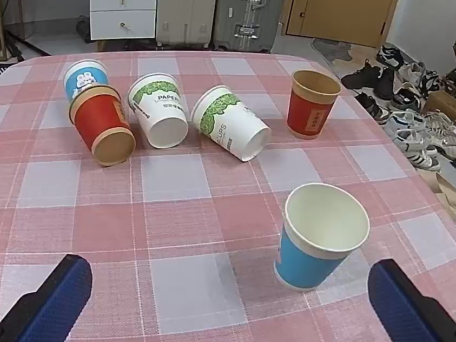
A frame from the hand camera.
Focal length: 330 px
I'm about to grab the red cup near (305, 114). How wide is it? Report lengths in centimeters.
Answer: 6.0 centimeters
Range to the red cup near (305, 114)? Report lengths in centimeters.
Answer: 46.1 centimeters
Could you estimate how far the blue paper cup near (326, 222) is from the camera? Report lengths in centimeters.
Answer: 29.0 centimeters
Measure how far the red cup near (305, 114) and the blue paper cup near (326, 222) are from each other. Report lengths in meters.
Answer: 0.211 meters
